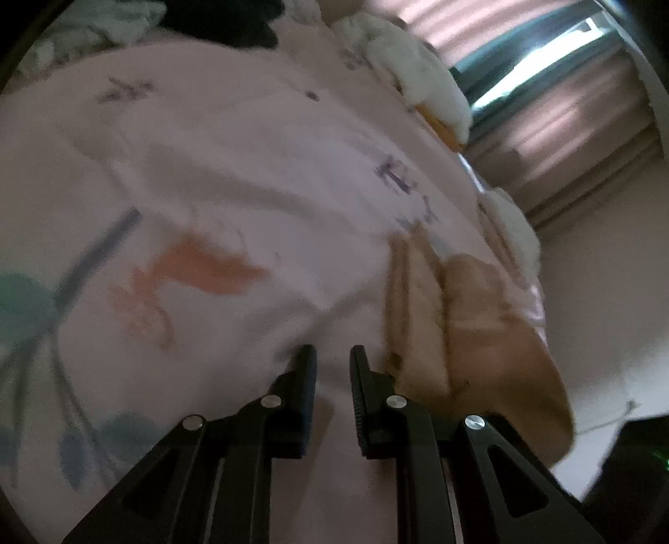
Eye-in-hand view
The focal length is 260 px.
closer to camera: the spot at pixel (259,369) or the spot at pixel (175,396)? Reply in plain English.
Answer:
The spot at pixel (175,396) is nearer the lens.
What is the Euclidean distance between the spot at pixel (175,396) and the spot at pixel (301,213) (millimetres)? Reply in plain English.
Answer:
119 millimetres
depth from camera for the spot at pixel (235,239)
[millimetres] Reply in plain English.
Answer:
Depth: 108 millimetres.
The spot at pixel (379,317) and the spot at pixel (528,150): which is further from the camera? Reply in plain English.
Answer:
I think the spot at pixel (528,150).
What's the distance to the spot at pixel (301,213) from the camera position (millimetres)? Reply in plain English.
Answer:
Maybe 150 millimetres.
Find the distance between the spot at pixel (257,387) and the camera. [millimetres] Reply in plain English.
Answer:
87 millimetres.
